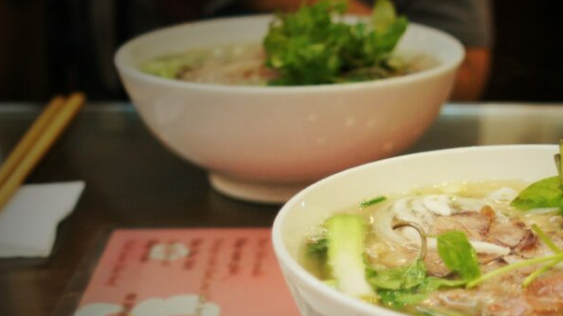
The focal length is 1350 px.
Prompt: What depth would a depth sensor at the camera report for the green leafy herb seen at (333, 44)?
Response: Roughly 0.781 meters from the viewpoint.

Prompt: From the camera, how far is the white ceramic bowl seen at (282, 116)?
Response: Looks like 0.735 meters.

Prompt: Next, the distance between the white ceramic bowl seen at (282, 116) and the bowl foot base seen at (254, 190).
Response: 0.073 meters

